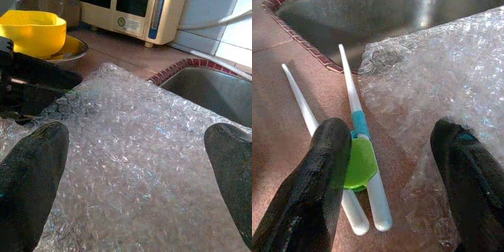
Operator: Which of point <253, 145> and the green clip seen at <358, 167> is the camera farther from? Answer in JSON.
Robot: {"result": "point <253, 145>"}
Operator: Which of point <254, 40> and point <477, 192> is the camera farther from? Answer in JSON.
Robot: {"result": "point <254, 40>"}
Operator: Which of point <270, 60> and point <462, 111> is the camera farther from? Answer in JSON.
Robot: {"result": "point <270, 60>"}
Operator: Is point <391, 242> in excess of 0.22 meters from the lens? Answer in JSON.
Robot: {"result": false}
Operator: Check whether the distance from the camera to point <393, 209> exceeds 0.06 meters. Answer in JSON.
Robot: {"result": true}
